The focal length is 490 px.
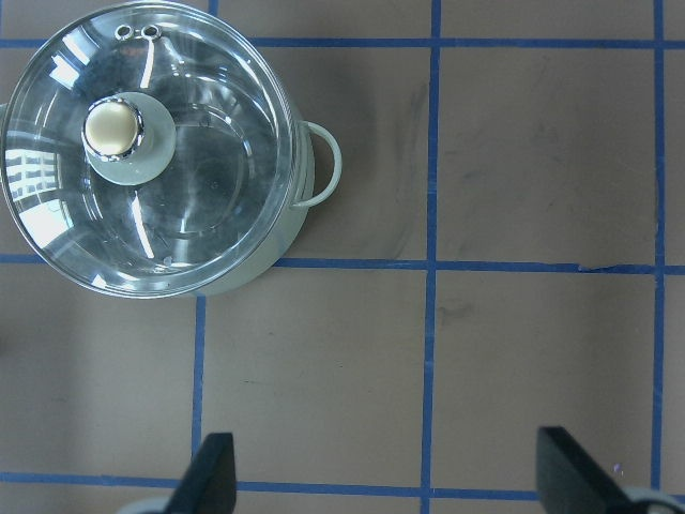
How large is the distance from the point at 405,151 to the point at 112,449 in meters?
0.45

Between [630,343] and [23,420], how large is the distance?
0.65 meters

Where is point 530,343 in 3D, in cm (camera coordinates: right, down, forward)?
(18.9, 9.3, 51.6)

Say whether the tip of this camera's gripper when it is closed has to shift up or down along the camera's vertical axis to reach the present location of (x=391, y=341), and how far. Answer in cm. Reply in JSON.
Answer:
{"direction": "down", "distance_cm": 3.2}

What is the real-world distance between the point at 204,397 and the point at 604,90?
21.00 inches

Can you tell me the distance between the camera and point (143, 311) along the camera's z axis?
1.744ft

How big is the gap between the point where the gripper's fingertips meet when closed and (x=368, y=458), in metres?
0.39

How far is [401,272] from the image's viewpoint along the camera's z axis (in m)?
0.52

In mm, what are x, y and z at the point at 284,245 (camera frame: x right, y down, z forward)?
(-64, -8, 487)

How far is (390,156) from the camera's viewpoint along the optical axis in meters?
0.53

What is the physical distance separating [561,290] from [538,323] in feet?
0.14

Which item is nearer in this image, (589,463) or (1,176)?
(589,463)

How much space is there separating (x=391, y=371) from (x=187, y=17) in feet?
1.25

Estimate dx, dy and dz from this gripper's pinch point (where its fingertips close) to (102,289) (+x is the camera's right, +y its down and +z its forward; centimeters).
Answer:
(-21.5, -3.0, 24.8)

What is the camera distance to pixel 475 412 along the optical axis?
1.694 ft

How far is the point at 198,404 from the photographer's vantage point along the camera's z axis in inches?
20.78

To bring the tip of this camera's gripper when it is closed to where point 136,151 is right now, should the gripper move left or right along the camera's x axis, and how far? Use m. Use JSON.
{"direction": "left", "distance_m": 0.160}

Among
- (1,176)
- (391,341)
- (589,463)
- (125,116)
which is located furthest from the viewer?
(391,341)

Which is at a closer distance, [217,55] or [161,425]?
[217,55]

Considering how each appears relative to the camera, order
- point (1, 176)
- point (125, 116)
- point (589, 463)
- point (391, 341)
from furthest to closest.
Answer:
point (391, 341)
point (1, 176)
point (125, 116)
point (589, 463)

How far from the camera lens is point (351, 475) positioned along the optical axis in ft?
1.70

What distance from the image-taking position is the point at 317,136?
1.733ft

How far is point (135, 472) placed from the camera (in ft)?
1.73

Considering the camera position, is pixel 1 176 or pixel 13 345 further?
pixel 13 345

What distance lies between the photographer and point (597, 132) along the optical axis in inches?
20.41

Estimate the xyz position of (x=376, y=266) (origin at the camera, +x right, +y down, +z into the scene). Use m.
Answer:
(0.029, 0.013, 0.524)

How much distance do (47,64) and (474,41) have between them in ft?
1.33
